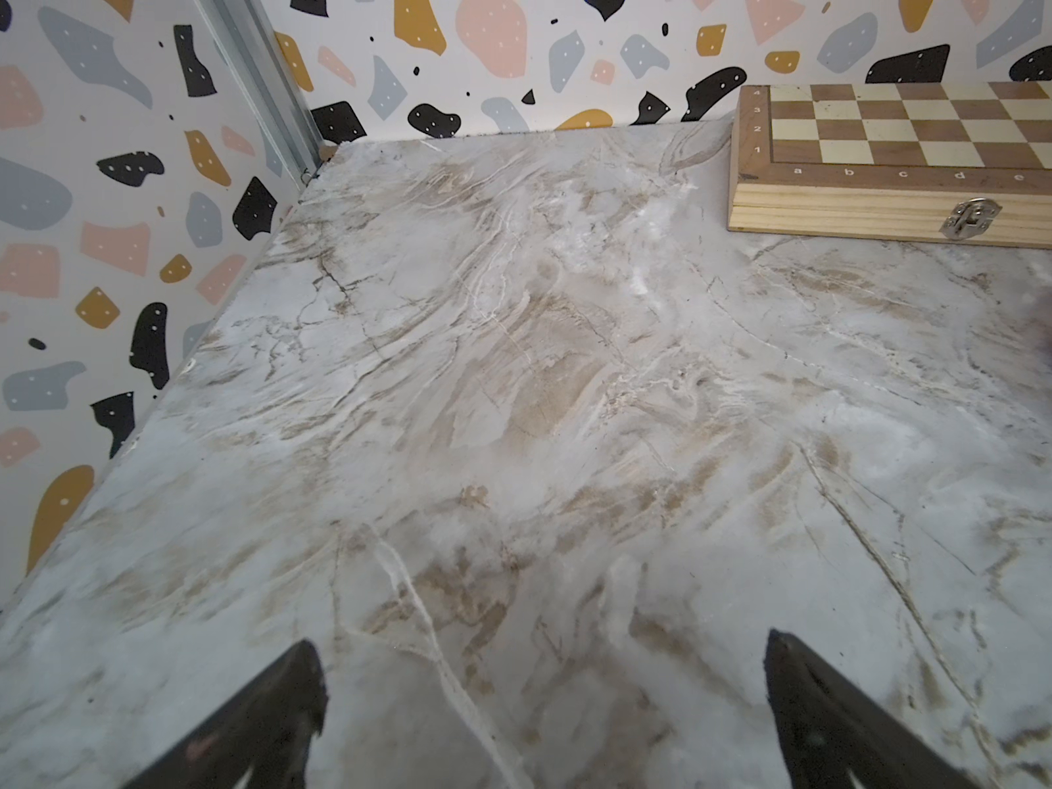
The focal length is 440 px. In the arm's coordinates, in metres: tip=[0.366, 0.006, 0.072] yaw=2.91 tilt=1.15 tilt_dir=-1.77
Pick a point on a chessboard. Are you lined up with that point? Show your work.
Chessboard: pixel (854, 160)
Going straight down, the gripper lands at: (565, 706)
Error right in the image ~ 0.171 m
Error up in the image ~ 0.236 m
Image right, in the arm's axes = (cos(yaw), sin(yaw)) = (cos(2.91), sin(2.91)) = (-0.973, 0.230)
Image up, in the arm's axes = (-sin(yaw), cos(yaw)) = (-0.230, -0.973)
Move = error right * image right + error up * image up = 0.171 * (-0.973, 0.230) + 0.236 * (-0.230, -0.973) = (-0.221, -0.190) m
Goal = tip + move = (0.366, 0.006) + (-0.221, -0.190) = (0.145, -0.184) m
Length of the move = sqrt((-0.221)**2 + (-0.190)**2) = 0.291 m
Lined up (within 0.02 m)? 0.291 >= 0.02, so no
